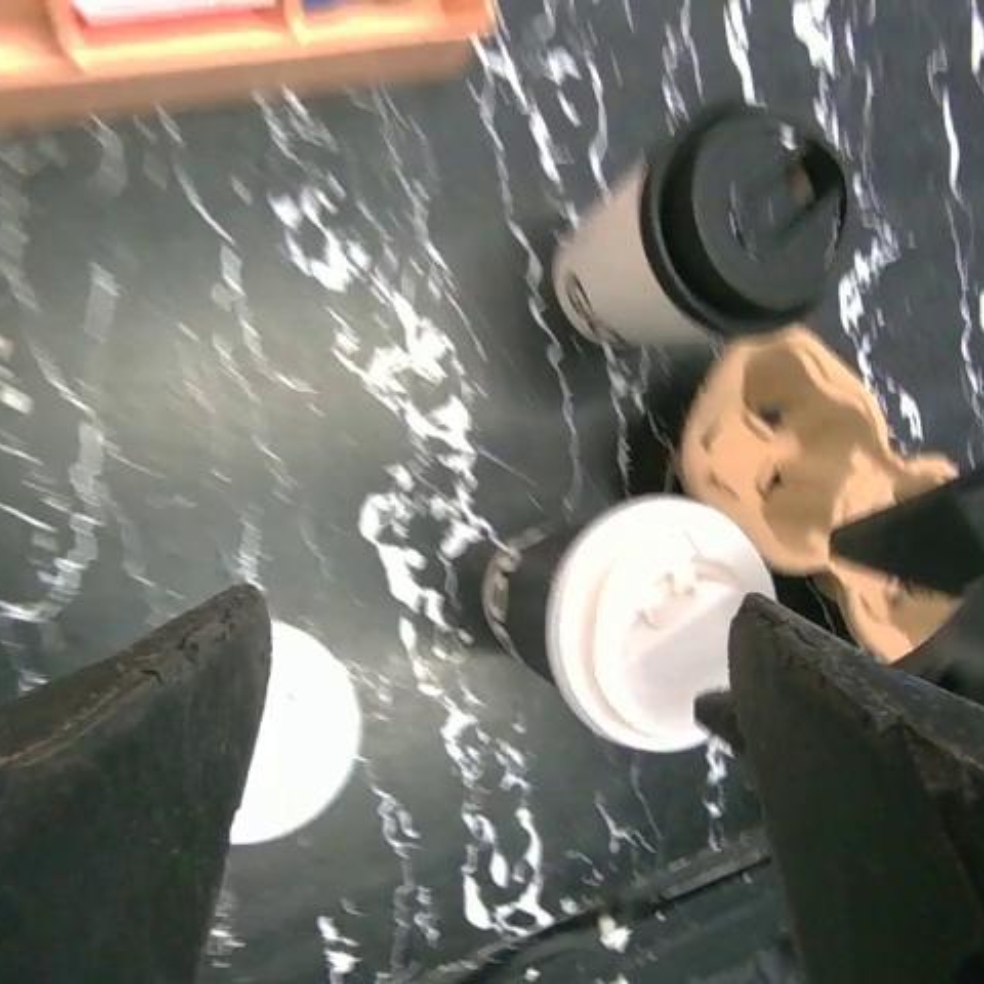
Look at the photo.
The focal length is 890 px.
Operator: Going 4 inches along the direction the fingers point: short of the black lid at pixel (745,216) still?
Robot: yes
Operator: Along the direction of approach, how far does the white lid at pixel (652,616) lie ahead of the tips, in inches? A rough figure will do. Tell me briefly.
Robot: 3 inches more.
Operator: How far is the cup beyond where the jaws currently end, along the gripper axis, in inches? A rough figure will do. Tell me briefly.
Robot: It's 9 inches.
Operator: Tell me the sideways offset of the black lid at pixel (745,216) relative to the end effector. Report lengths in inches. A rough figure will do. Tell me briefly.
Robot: Around 3 inches right.
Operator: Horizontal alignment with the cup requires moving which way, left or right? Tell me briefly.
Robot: Confirmed: right.
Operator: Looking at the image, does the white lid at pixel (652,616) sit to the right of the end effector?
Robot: yes
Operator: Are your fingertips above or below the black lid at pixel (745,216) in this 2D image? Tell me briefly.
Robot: In the 2D image, the fingertips are below the black lid at pixel (745,216).
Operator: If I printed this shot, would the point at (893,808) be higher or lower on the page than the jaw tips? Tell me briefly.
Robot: In the shot, the point at (893,808) appears lower than the jaw tips.
